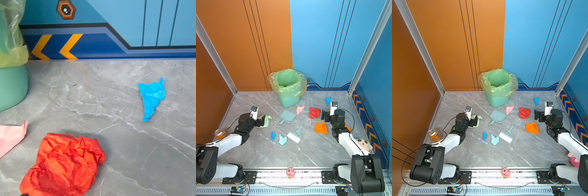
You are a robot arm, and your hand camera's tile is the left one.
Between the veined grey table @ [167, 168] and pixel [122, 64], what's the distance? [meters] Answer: ~0.269 m
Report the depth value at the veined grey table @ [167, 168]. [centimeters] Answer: Looks like 25.4 cm.
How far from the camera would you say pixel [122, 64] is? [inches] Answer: Roughly 17.5 in.
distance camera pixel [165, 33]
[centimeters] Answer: Maybe 43.0 cm.
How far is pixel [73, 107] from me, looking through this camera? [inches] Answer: 14.4 in, roughly.
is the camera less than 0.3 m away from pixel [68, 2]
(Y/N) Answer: N
